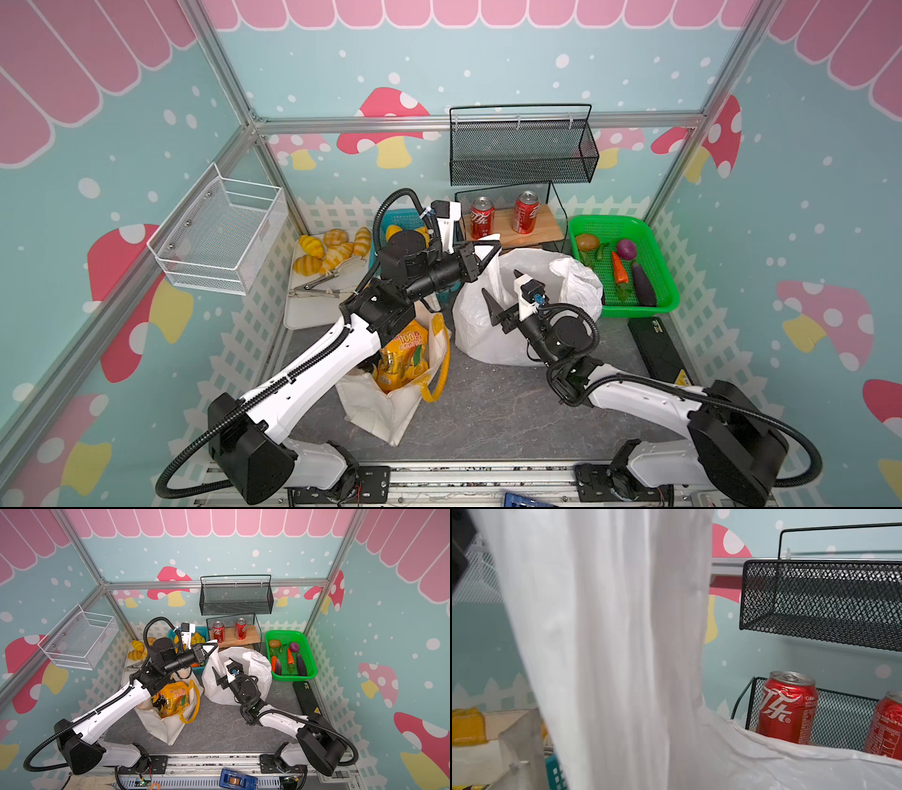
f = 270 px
how far away is point (517, 695) from point (805, 735)
A) 12.4 in
B) 26.6 in
Answer: B
Is point (834, 645) in front of point (748, 659), as seen from the camera?
A) Yes
B) No
Answer: A
So how far away from us is point (517, 695) in this picture?
A) 27.4 in
B) 52.8 in
Answer: A
Tell me the distance from the camera to point (808, 555).
A) 38.0 in
B) 9.0 in
C) 18.5 in
Answer: C
Camera-wise, point (755, 553) or point (805, 735), which is closer?
A) point (755, 553)
B) point (805, 735)
Answer: B
What's the 3D distance point (748, 659) to point (458, 683)?
A) 11.2 in
B) 110.4 in
C) 51.5 in
D) 24.0 in
Answer: D
